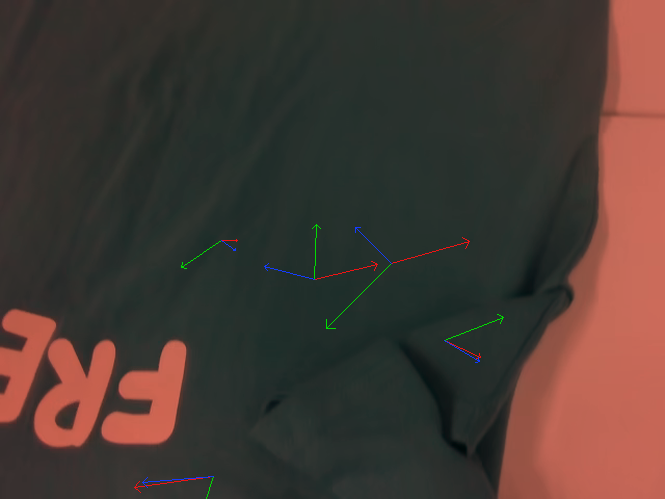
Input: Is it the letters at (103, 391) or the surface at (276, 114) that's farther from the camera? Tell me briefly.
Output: It would be the surface at (276, 114).
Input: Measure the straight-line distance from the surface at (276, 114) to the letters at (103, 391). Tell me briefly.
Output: Somewhere around 171 mm.
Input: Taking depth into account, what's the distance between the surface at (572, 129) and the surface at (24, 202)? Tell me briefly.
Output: I get 297 mm.
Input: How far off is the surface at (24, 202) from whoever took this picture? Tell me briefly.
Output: I'd say 357 mm.
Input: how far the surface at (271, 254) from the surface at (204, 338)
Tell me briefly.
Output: About 52 mm, straight-line.
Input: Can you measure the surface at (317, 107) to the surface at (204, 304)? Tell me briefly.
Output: The distance is about 127 mm.
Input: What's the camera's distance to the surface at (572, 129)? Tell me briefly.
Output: Estimated at 314 mm.
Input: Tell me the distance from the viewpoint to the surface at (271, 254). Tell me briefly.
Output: The surface at (271, 254) sits about 314 mm away.
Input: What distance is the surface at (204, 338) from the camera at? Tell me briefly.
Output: Approximately 300 mm.
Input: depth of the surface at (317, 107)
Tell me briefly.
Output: The camera is 352 mm from the surface at (317, 107).
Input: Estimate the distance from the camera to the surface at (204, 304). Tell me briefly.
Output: It's 309 mm away.
